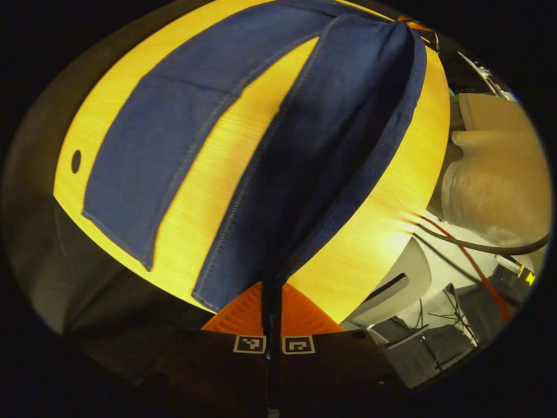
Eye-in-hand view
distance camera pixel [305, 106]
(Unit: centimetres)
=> Around 13 cm
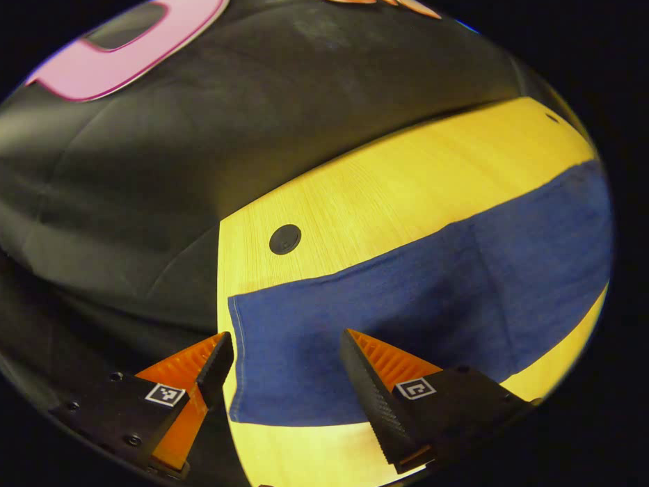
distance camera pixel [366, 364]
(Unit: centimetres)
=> Around 10 cm
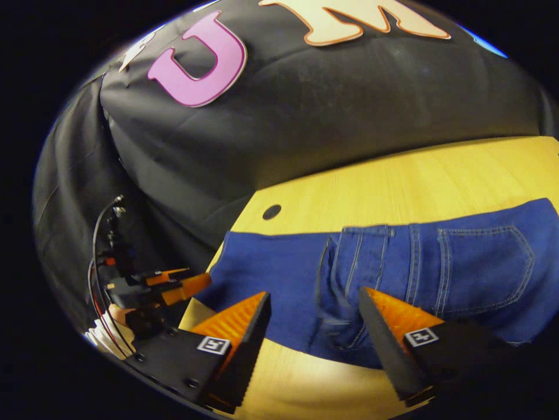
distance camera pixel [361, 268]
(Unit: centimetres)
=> Around 19 cm
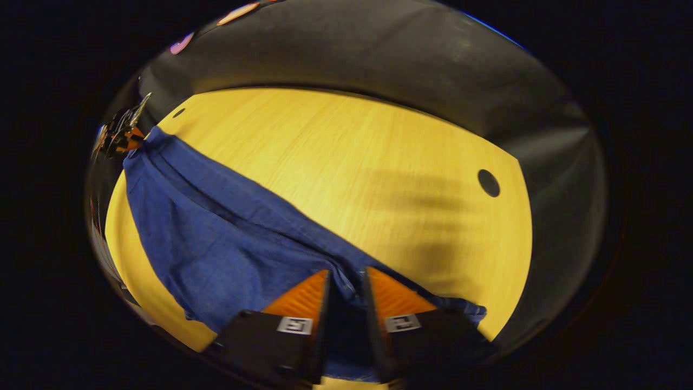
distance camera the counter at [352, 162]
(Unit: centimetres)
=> Around 21 cm
